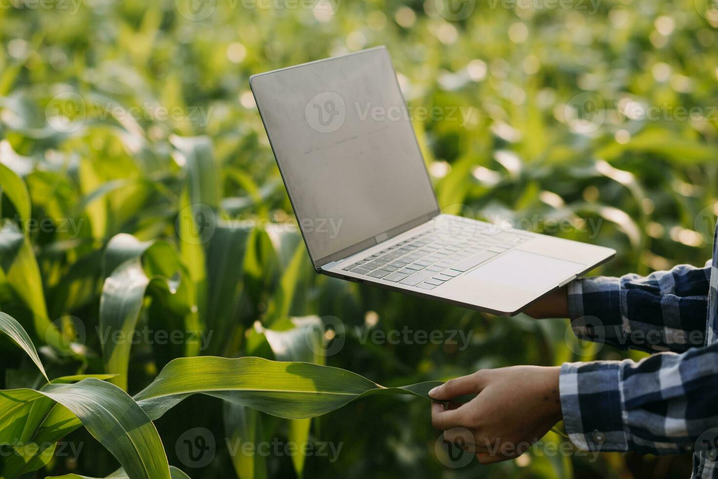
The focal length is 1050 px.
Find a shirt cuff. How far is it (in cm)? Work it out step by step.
Position in the image: (593, 405)
Edges: (583, 362), (604, 450)
Size in pixels = sqrt((604 - 583)^2 + (450 - 362)^2) = 90 px
True size ≈ 8.3 cm
Depth = focal length * true size / size in pixels = 1050 * 8.3 / 90 = 96.8 cm
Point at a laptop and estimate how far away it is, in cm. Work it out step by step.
Position in the image: (393, 196)
Edges: (250, 78), (531, 302)
Size in pixels = sqrt((531 - 250)^2 + (302 - 78)^2) = 359 px
True size ≈ 40.8 cm
Depth = focal length * true size / size in pixels = 1050 * 40.8 / 359 = 119.3 cm
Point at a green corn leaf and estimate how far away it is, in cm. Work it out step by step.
Position in the image: (263, 386)
Edges: (140, 391), (438, 384)
Size in pixels = sqrt((438 - 140)^2 + (391 - 384)^2) = 298 px
True size ≈ 30.6 cm
Depth = focal length * true size / size in pixels = 1050 * 30.6 / 298 = 107.8 cm
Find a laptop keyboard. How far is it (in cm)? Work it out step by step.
Position in the image: (436, 255)
Edges: (343, 269), (530, 236)
Size in pixels = sqrt((530 - 343)^2 + (269 - 236)^2) = 190 px
True size ≈ 21.4 cm
Depth = focal length * true size / size in pixels = 1050 * 21.4 / 190 = 118.3 cm
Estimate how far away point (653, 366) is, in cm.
96.7
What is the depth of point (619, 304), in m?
1.150
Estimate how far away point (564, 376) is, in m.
0.984
